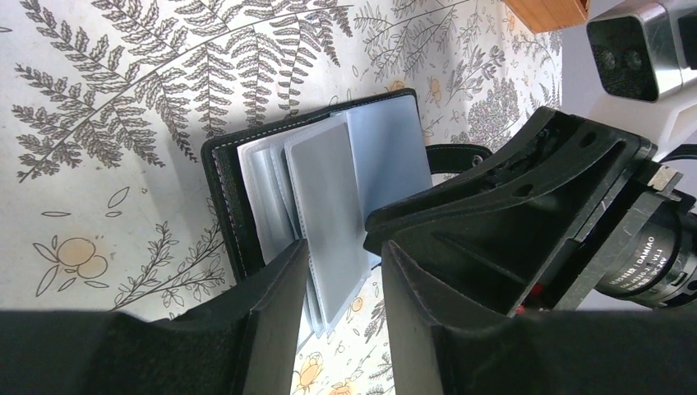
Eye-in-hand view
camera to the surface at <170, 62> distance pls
13.1 cm

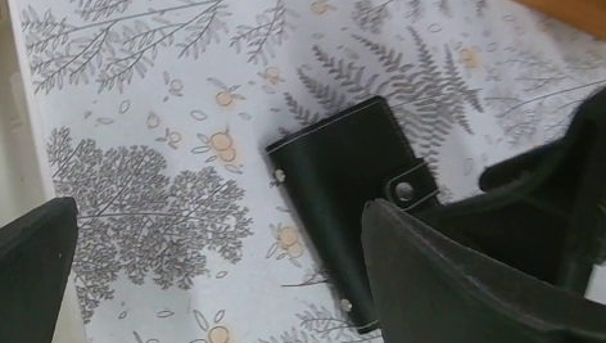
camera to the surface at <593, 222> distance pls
17.2 cm

